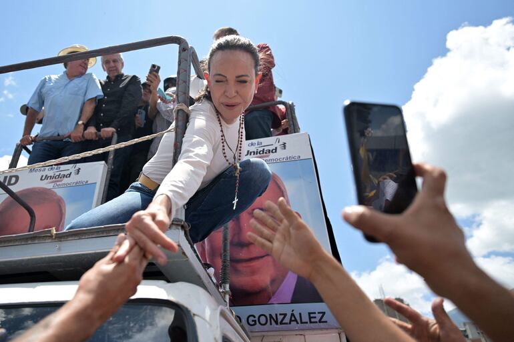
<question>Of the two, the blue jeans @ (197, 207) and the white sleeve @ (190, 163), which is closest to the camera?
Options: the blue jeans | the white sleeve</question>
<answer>the white sleeve</answer>
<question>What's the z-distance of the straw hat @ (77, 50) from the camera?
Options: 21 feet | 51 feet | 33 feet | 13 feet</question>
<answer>13 feet</answer>
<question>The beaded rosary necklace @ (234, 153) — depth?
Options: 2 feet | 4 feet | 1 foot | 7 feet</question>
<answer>7 feet</answer>
